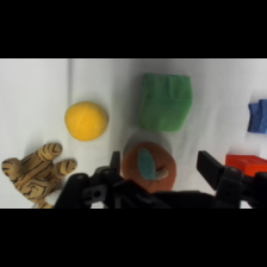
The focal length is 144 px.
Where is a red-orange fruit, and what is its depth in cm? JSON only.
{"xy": [148, 167], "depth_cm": 20.9}
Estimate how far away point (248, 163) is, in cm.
23.5
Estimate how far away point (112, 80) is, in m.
0.262
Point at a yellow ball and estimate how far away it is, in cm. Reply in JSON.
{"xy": [86, 121], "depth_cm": 21.6}
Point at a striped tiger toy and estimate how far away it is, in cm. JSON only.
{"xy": [37, 172], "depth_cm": 25.0}
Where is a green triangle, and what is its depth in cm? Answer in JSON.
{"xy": [166, 101], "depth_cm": 22.6}
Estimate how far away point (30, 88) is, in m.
0.265
